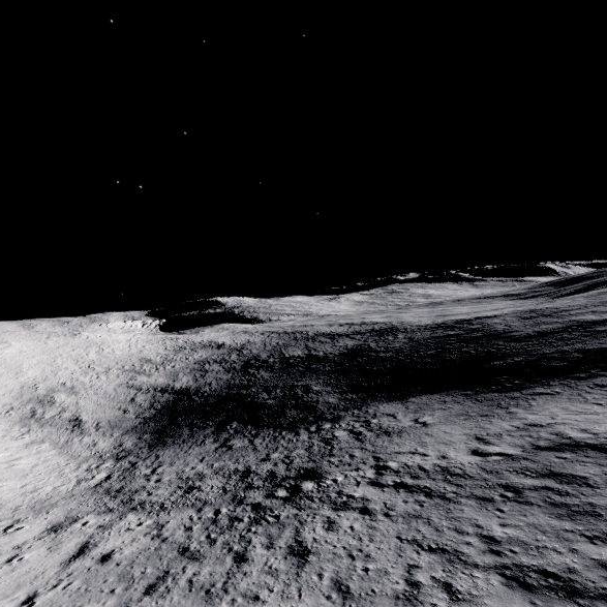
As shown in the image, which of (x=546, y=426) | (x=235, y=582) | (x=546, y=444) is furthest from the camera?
(x=546, y=426)

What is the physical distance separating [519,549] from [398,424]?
16644 mm

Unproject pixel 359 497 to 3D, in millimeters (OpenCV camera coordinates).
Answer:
(2388, 8319, 14059)

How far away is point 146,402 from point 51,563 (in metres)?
41.4

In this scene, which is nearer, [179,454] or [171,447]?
[179,454]

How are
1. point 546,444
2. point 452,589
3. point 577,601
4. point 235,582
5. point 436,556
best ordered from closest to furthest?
point 577,601, point 452,589, point 436,556, point 235,582, point 546,444

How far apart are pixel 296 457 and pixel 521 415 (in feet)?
47.5

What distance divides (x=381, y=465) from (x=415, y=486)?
384 cm

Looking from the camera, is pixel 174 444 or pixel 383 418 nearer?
pixel 383 418

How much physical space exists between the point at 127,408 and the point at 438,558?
5284 cm

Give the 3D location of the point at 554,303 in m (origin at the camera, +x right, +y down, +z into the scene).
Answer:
(49.21, 0.20, 63.88)

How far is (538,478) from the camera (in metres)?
11.8

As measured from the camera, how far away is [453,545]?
912 centimetres

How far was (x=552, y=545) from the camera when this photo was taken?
814 centimetres

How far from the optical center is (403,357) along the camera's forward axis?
4658 centimetres

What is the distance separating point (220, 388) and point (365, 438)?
36.4 meters

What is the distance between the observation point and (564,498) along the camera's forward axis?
10.1 meters

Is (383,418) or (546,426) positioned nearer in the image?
(546,426)

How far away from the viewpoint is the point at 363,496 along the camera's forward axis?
14055 mm

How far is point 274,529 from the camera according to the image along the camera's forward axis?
12880 mm

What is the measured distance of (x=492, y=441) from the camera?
16.6 metres

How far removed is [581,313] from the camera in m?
43.9

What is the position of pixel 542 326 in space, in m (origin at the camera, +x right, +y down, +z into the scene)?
(30.87, 3.07, 42.18)
